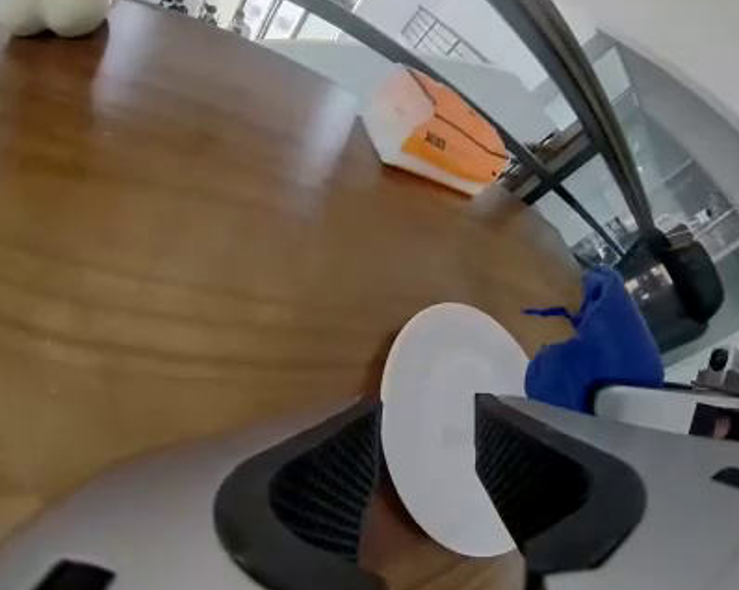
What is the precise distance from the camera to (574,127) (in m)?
1.848

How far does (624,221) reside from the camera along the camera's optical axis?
281.9 cm

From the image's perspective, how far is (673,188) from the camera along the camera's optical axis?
219.0 cm

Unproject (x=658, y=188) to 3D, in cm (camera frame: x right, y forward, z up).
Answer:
(383.2, 237.4, 137.6)

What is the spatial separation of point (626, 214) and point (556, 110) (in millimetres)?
1976

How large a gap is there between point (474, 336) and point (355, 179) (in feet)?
0.497

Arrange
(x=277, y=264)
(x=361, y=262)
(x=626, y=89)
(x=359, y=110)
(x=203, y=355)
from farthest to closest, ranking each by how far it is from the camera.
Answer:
(x=626, y=89)
(x=359, y=110)
(x=361, y=262)
(x=277, y=264)
(x=203, y=355)

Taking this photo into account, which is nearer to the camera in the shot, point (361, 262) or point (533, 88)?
point (361, 262)

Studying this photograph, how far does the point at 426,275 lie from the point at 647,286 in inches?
44.93

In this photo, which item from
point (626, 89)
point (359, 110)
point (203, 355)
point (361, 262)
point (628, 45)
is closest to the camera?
point (203, 355)

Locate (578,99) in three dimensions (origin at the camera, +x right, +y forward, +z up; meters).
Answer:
(0.423, 0.398, 0.411)

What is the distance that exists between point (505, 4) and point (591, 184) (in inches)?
177.32

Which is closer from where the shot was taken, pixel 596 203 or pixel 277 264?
pixel 277 264

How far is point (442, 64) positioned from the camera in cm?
149.1

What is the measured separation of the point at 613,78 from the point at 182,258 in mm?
5045

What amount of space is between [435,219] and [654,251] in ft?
3.592

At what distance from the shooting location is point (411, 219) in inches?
9.02

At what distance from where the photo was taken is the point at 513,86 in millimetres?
1642

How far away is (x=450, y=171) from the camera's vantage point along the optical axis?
26.8cm

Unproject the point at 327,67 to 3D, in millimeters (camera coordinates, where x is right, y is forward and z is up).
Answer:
(-328, 1469, 1413)

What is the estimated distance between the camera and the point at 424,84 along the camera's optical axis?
0.215 meters

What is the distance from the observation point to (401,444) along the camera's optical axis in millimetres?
125

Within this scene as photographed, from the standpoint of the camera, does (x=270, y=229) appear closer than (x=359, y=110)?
Yes
